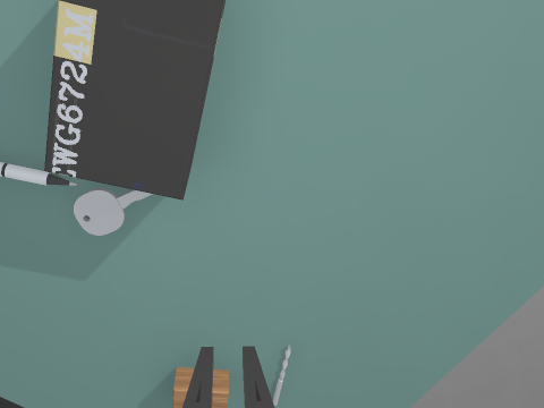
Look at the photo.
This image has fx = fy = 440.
Let me know the depth of the spot at (282, 322).
Roughly 296 millimeters.
Let me know the depth of the spot at (34, 298).
Roughly 272 millimeters.
Let me know the depth of the box at (130, 91).
Roughly 185 millimeters.
Let me know the depth of the block at (219, 387).
Roughly 290 millimeters.
Let me know the depth of the key at (103, 210).
Roughly 250 millimeters.
Let me know the depth of the spot at (86, 229).
Roughly 254 millimeters.
What's the distance from my viewpoint to the spot at (292, 240)?
Roughly 274 millimeters.
